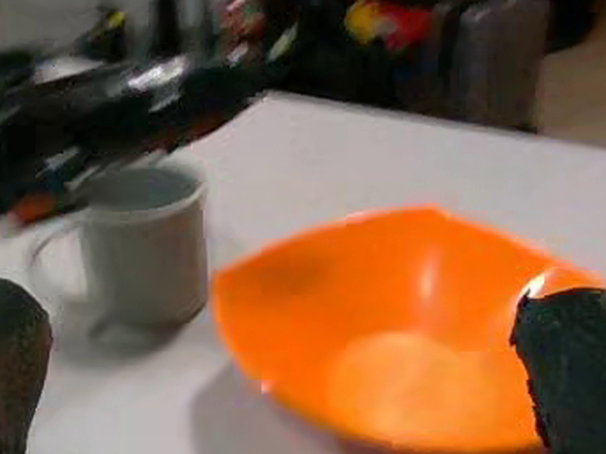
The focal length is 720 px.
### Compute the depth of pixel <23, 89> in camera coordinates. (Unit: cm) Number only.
23.6

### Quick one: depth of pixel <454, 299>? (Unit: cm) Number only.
41.3

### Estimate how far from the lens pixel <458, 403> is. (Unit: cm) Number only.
36.8

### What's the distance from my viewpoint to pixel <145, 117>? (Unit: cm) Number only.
24.1

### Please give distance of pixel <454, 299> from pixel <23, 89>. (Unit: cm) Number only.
26.7

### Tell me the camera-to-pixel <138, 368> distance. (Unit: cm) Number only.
38.8

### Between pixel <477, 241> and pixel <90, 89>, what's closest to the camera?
pixel <90, 89>

